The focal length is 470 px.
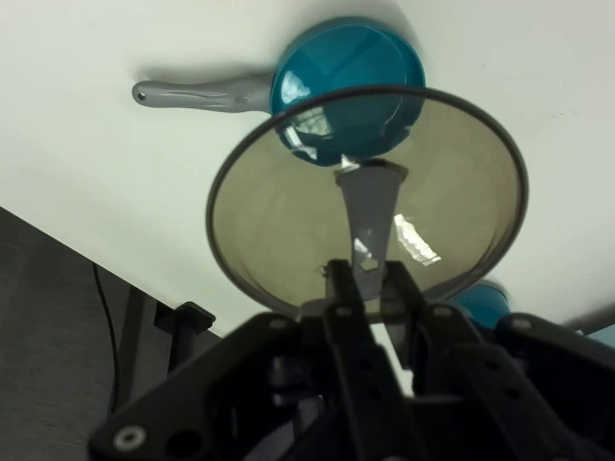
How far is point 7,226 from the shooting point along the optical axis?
3.503 ft

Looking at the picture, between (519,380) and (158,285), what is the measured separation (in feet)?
1.51

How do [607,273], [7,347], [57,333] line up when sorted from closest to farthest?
[607,273]
[7,347]
[57,333]

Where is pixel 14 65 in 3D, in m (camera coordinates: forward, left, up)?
(0.328, 0.212, 0.119)

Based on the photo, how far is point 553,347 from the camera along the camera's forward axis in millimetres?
113

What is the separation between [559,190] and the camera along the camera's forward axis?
48.5 cm

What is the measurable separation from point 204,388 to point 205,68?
30.4 centimetres

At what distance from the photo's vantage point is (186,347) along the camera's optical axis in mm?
525

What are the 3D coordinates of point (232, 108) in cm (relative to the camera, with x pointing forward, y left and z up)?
(35.2, 5.7, 9.2)

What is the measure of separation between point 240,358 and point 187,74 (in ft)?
0.97

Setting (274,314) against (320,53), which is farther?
(320,53)

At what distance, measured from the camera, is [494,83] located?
1.293 ft

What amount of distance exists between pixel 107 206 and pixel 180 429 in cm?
38.0

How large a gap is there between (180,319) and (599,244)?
0.48m

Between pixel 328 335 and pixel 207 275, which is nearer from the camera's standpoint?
pixel 328 335

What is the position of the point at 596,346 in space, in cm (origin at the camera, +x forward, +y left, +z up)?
(11.5, -6.8, -2.7)

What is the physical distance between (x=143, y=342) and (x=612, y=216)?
111.6cm

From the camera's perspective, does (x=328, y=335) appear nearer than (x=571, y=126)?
Yes

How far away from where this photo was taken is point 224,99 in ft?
1.13

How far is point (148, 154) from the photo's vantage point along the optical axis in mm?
393

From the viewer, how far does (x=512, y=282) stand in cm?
57.3

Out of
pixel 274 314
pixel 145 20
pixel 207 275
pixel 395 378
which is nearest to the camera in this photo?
pixel 395 378

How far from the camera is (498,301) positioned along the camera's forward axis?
54.7cm
